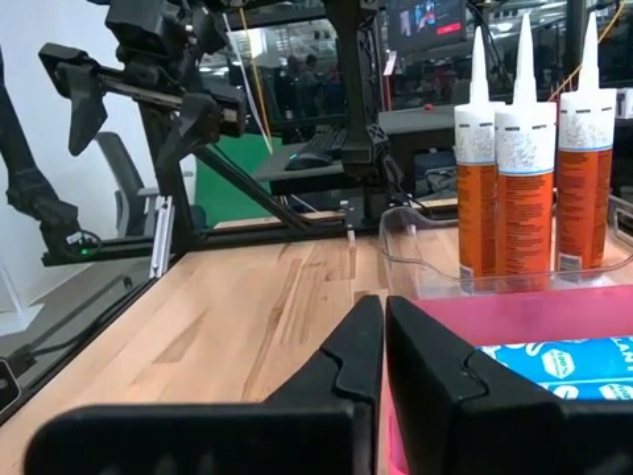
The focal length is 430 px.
If you measured straight from the spot at pixel [137, 177] to the spot at pixel [499, 304] with a ruler, what would you get? Tell me briefly.
=> Somewhere around 98.5 inches.
Taking depth into account, what's the distance between the spot at pixel [335, 215] and the spot at pixel [4, 110]? Tell me briefly.
=> About 22.9 inches apart.
Can you measure the spot at pixel [409, 155] to the spot at pixel [261, 327]? Tell me briefly.
=> About 26.1 inches.
Range to the spot at pixel [335, 215]? Tell me briefly.
=> 32.4 inches or so.
Estimate how far from the lens the spot at pixel [4, 110] is. Tell me briefly.
=> 29.4 inches from the camera.
which one closer to camera, the spot at pixel [261, 327] or the spot at pixel [499, 304]? Tell me briefly.
=> That's the spot at pixel [499, 304].
